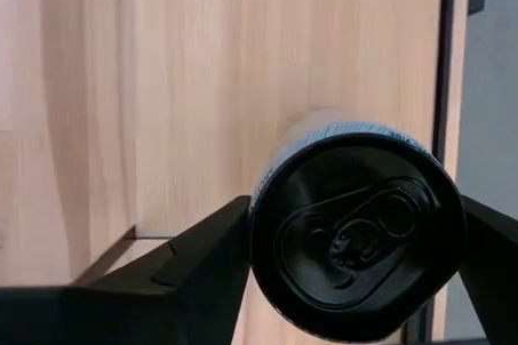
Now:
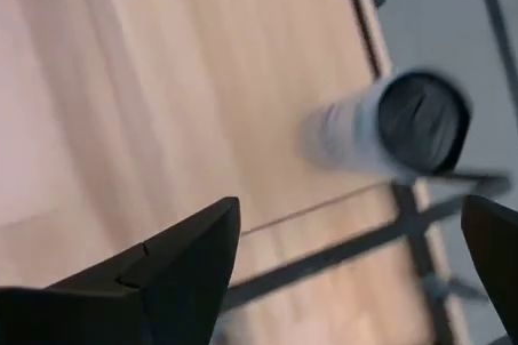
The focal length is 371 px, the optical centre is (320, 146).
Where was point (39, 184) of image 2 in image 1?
[3, 101]
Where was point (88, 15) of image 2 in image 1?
out of view
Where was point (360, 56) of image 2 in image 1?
[426, 72]
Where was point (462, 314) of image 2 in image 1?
out of view
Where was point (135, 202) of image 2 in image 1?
[104, 157]
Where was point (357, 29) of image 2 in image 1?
[434, 36]
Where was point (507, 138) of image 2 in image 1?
out of view
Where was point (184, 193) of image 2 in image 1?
[151, 171]
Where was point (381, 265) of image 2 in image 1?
hidden
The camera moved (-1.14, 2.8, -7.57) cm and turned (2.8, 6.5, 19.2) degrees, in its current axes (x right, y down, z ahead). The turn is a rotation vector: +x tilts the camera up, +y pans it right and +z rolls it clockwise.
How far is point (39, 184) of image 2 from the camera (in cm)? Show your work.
In image 1: (3, 101)
Lens distortion: small
With the camera's turn undone = (3, 101) rotated by (-2.8, -6.5, -19.2) degrees = (-72, 241)
Parallax in x = -72 - 39 = -111 px
Pixels from centre = -72 - 320 = -392 px
Depth = (focal length * move right - pixels from centre * move ahead) / parallax = (371 * (-1.14) - (-392) * (-7.57)) / (-111) = (-422.94 - 2967.44) / (-111) = -3390.38 / (-111) = 30.5 cm
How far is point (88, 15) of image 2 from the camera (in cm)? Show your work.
In image 1: out of view, so can't triangulate
Depth by eye ~ 32.0 cm
